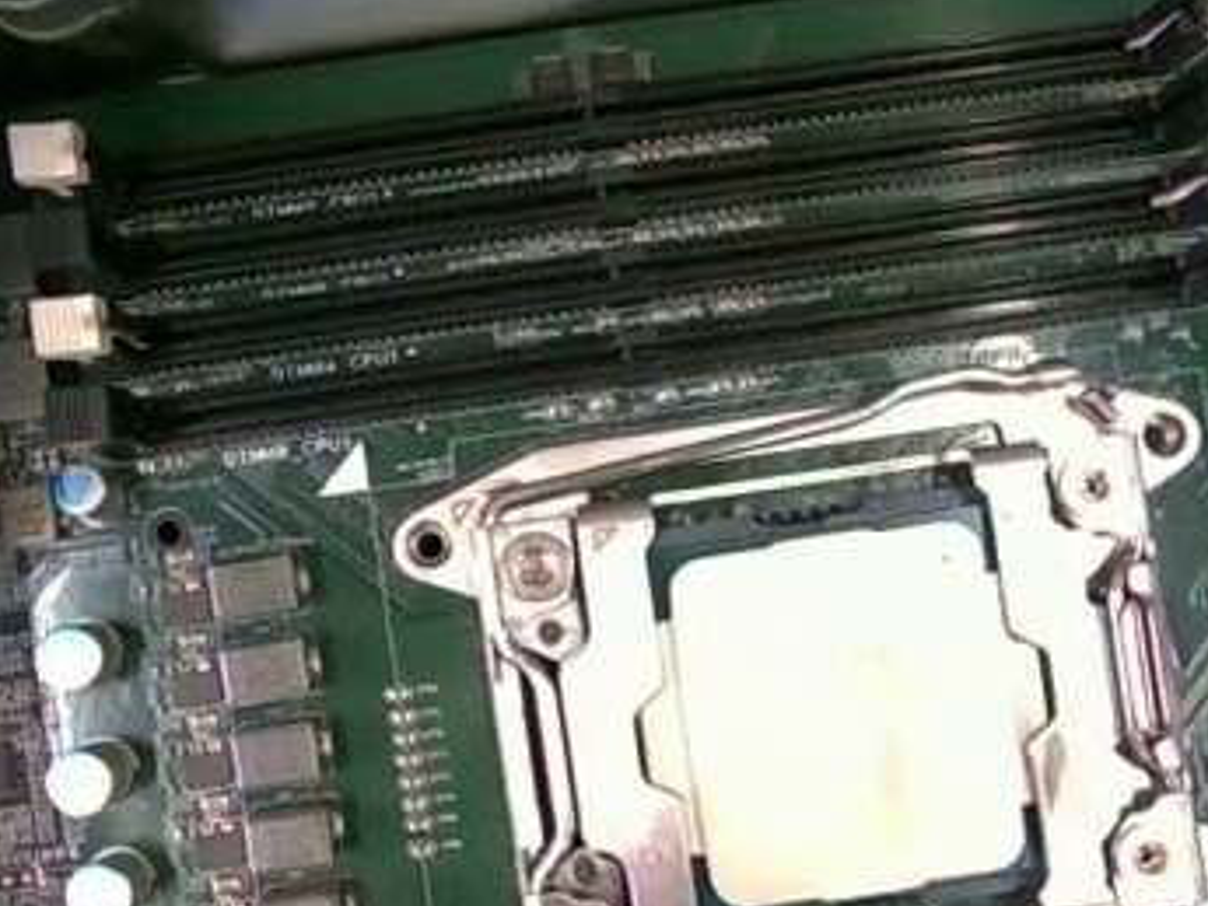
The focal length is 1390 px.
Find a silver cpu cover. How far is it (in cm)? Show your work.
Position in the image: (835, 662)
Endpoints: (503, 761), (1171, 659)
Span in pixels = √((1171 - 503)² + (761 - 659)²) = 676 px
Real span ≈ 8.3 cm
Depth = focal length · real span / span in pixels = 1390 · 8.3 / 676 = 17.1 cm
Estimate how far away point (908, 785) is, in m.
0.17
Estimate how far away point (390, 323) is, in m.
0.17
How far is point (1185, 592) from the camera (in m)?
0.18
